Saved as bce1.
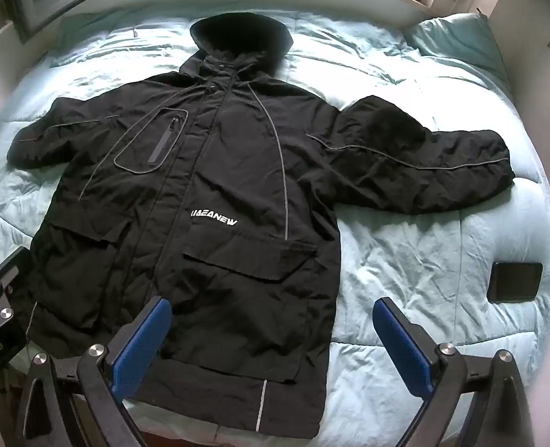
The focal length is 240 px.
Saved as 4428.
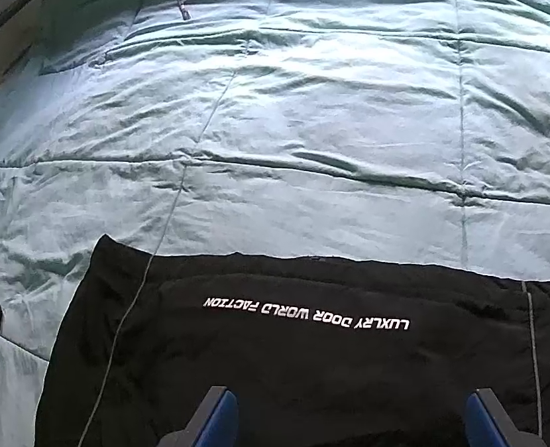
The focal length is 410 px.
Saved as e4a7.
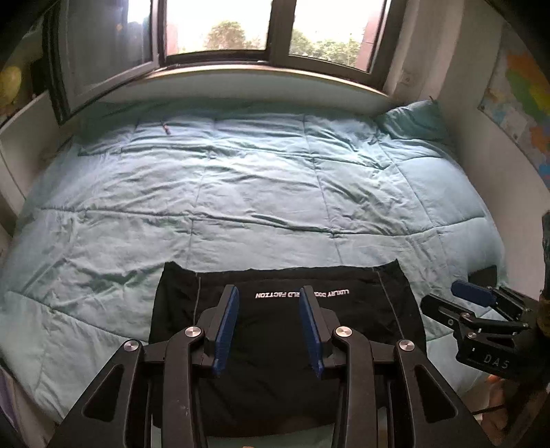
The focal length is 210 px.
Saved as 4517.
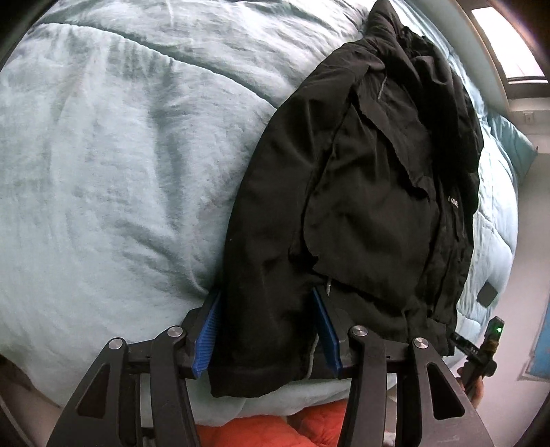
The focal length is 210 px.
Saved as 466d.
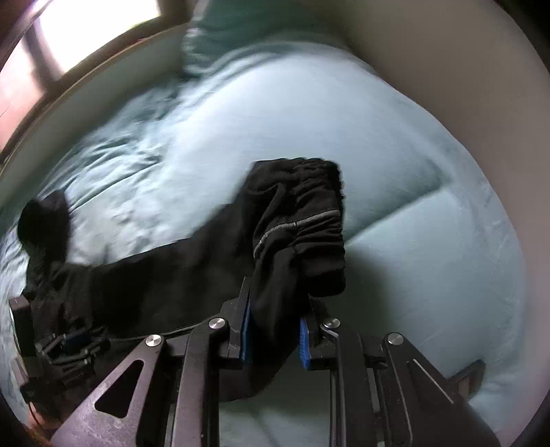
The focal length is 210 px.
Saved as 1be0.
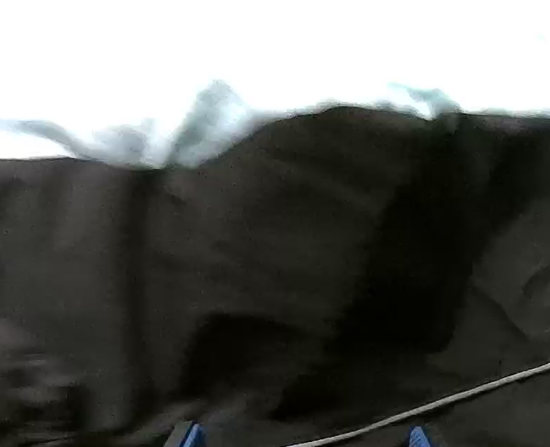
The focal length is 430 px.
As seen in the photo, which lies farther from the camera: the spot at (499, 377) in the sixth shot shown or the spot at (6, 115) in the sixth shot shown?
The spot at (6, 115) in the sixth shot shown is the more distant one.

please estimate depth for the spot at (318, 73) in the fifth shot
Close to 214 mm.

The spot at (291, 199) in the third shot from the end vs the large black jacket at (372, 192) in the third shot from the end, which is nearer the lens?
The spot at (291, 199) in the third shot from the end is nearer the lens.

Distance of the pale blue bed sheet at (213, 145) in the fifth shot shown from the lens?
It's about 256 mm away.

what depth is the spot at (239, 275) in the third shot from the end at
Roughly 97 mm from the viewpoint.

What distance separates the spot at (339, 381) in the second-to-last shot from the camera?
It's about 48 mm away.

